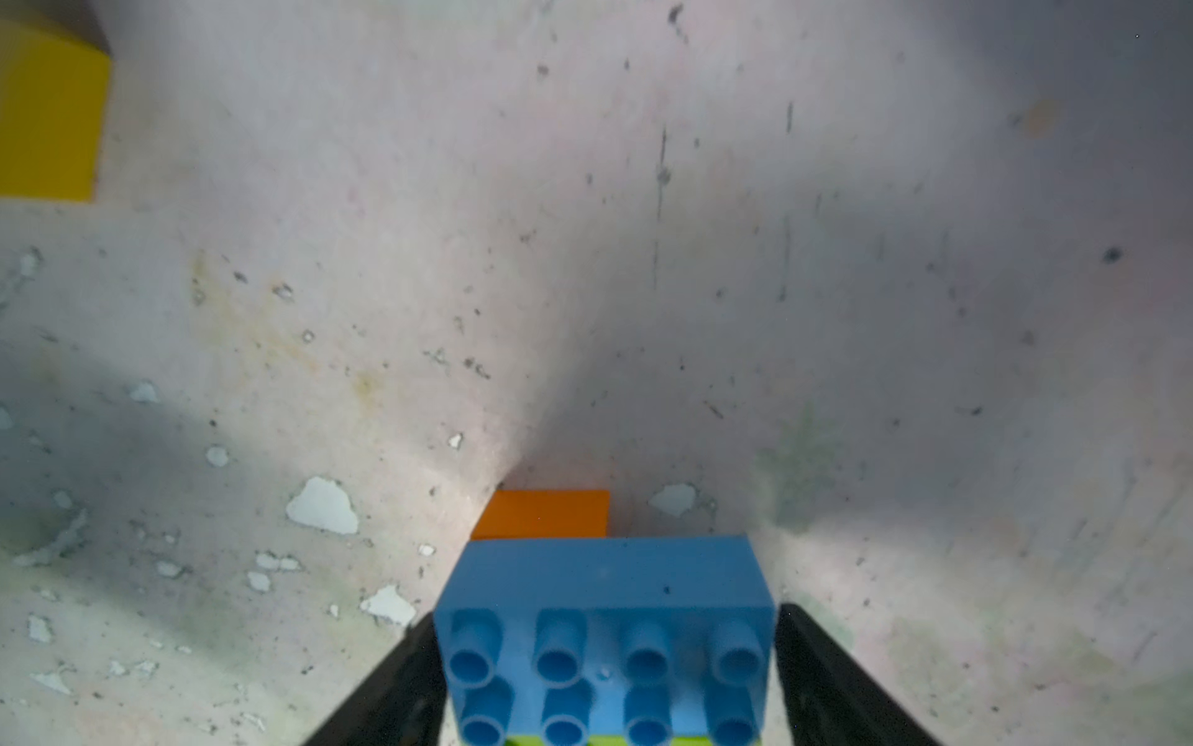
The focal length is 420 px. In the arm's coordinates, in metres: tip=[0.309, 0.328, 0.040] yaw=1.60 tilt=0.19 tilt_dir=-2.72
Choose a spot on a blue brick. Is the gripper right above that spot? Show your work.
Blue brick: at (607, 575)
Where the gripper would land: (605, 624)
Offset right in the picture ≈ 0.000 m
Offset up in the picture ≈ 0.016 m
Picture right, in the arm's axes = (cos(yaw), sin(yaw)) = (cos(1.60), sin(1.60)) = (-0.029, 1.000)
Picture up, in the arm's axes = (-sin(yaw), cos(yaw)) = (-1.000, -0.029)
Move = offset right * picture right + offset up * picture up = 0.000 * (-0.029, 1.000) + 0.016 * (-1.000, -0.029) = (-0.016, 0.000) m
Target = tip + move = (0.309, 0.328) + (-0.016, 0.000) = (0.293, 0.328) m
Distance to move = sqrt((-0.016)^2 + 0.000^2) = 0.016 m
Lined up (within 0.02 m)? 0.016 < 0.02, so yes
